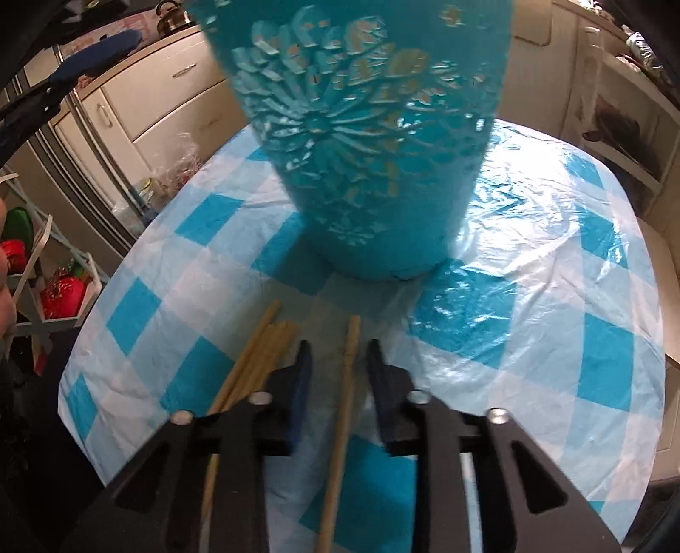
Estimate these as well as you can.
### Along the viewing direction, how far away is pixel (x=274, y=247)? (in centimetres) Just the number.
17.8

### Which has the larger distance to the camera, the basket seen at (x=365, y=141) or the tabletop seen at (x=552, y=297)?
tabletop

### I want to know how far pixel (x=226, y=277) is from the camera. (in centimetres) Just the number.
17.1

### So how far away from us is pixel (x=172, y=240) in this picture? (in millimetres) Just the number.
205

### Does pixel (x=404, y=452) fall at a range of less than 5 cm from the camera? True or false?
false

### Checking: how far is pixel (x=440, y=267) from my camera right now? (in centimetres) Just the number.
14.8

